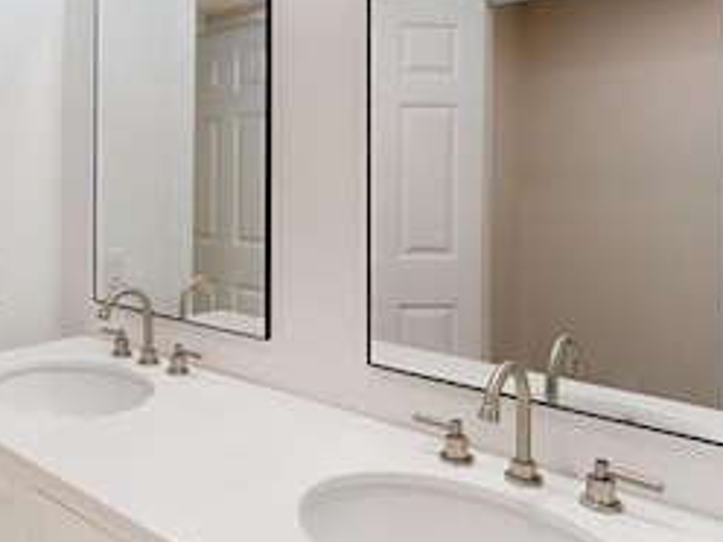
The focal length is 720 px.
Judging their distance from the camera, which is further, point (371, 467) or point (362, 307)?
point (362, 307)

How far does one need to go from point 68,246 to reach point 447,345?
3.84ft

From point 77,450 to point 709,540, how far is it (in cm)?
91

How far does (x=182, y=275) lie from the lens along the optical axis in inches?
69.5

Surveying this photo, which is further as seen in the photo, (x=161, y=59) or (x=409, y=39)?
(x=161, y=59)

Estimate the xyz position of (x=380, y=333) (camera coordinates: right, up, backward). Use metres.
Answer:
(0.02, -0.11, -1.47)

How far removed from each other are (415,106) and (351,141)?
0.47 feet

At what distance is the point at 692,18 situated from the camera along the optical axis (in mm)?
1177

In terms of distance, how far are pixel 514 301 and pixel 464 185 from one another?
0.22m

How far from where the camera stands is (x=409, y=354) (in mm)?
1448

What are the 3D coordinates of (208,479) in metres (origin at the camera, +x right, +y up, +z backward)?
(-0.25, -0.32, -1.15)

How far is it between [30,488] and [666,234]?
109 cm

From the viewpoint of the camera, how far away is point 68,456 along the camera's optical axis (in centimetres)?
117

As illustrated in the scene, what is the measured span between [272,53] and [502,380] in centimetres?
82

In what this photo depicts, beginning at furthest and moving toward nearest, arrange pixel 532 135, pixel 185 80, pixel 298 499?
pixel 185 80 > pixel 532 135 > pixel 298 499

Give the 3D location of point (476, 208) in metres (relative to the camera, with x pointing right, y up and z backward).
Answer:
(0.19, 0.12, -1.41)

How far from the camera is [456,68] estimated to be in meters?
1.38

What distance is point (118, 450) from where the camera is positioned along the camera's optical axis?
1220 millimetres

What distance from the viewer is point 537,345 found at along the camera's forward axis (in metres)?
1.36

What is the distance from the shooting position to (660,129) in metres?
1.24

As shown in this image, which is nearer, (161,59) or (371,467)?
(371,467)

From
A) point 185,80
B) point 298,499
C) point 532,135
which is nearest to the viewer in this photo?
point 298,499

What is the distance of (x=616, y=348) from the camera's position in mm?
1292
